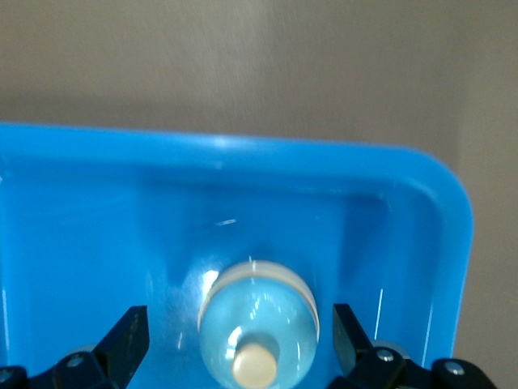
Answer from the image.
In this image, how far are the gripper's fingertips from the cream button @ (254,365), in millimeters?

32 mm

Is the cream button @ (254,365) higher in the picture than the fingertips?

no

